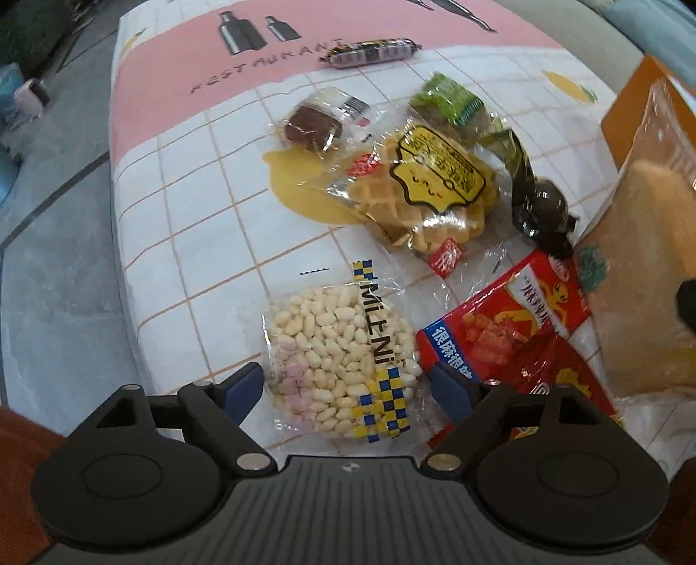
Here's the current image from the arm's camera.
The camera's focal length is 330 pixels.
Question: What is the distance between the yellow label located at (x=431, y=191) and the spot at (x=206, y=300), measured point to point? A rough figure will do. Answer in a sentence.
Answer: That's roughly 15 cm.

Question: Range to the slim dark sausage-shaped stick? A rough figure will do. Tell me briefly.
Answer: Roughly 24 cm from the viewpoint.

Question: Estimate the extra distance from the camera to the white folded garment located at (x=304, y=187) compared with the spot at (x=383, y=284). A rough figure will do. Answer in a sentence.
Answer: The camera can't see the white folded garment from here.

